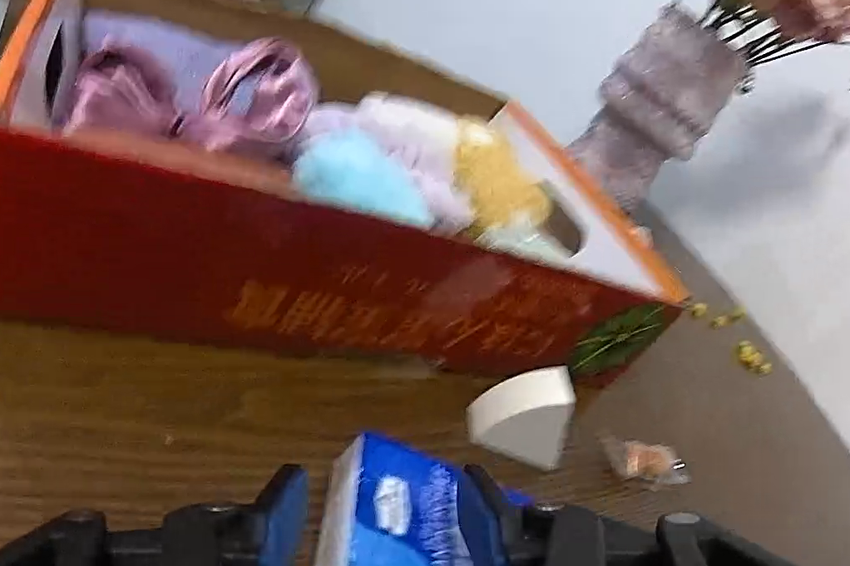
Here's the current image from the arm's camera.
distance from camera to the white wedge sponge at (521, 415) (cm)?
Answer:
Depth: 24.3 centimetres.
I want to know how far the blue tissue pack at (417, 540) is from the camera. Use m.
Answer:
I'd say 0.159 metres.
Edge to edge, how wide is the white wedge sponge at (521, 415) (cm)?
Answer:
Looks like 4.1 centimetres.
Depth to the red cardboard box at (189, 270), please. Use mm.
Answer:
Around 184 millimetres.
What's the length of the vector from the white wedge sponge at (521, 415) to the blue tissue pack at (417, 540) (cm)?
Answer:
Close to 9.8 centimetres.
